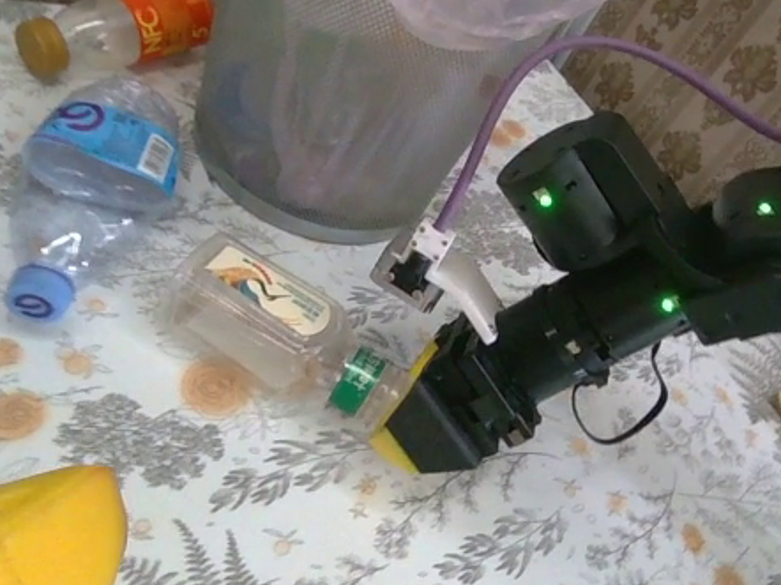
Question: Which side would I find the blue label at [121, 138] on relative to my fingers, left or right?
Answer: left

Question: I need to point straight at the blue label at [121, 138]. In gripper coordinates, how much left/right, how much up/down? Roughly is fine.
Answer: Go 22 cm left and 6 cm down.

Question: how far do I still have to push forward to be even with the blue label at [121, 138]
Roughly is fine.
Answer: It's 37 cm.

